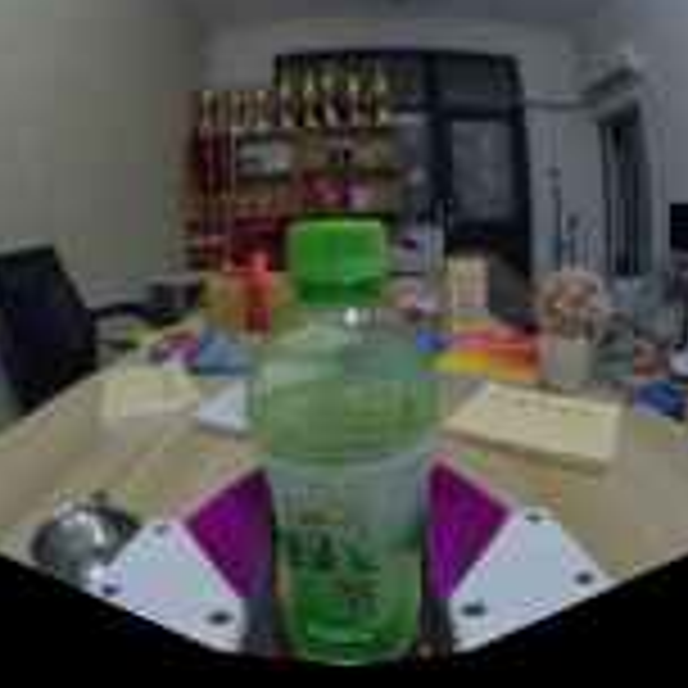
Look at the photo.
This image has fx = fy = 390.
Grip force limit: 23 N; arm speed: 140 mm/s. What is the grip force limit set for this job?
The grip force limit is 23 N.
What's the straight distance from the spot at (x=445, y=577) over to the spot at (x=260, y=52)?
about 4.20 m
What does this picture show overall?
A gripper camera's view of a green-capped drink bottle close up, with a wooden table holding books and other items, and shelves with gold trophies behind it.
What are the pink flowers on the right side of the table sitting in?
A white pot
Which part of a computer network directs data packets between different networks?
A router
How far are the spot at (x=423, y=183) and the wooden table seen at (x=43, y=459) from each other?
about 3.60 m
